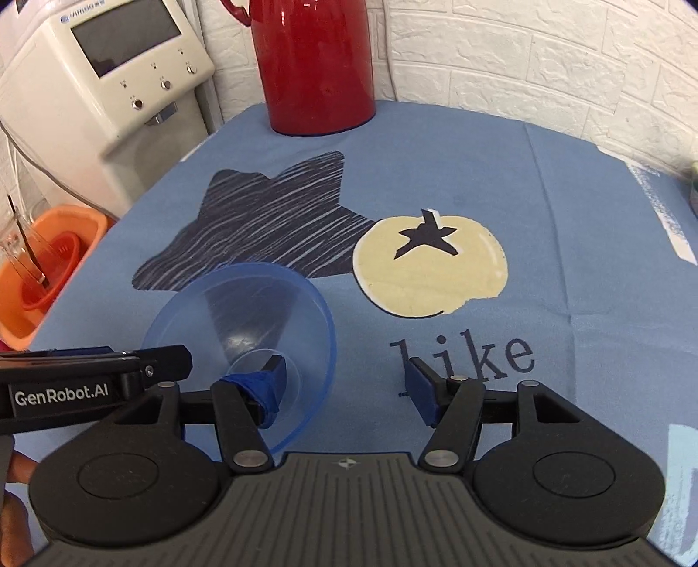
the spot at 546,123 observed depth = 342 millimetres
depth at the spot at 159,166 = 439 millimetres
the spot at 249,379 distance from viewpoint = 105 millimetres
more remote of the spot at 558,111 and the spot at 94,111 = The spot at 558,111
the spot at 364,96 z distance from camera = 335 millimetres
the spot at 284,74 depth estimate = 300 millimetres
